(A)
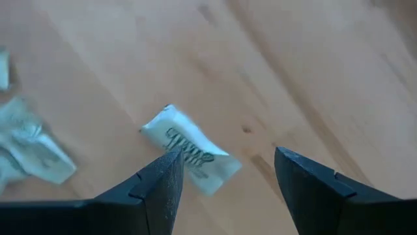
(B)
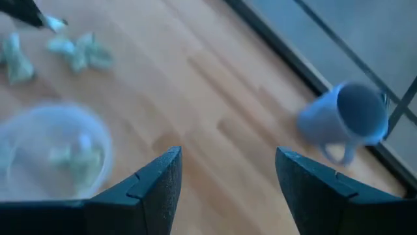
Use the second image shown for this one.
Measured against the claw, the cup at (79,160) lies left.
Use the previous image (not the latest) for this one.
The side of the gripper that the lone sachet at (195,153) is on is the left.
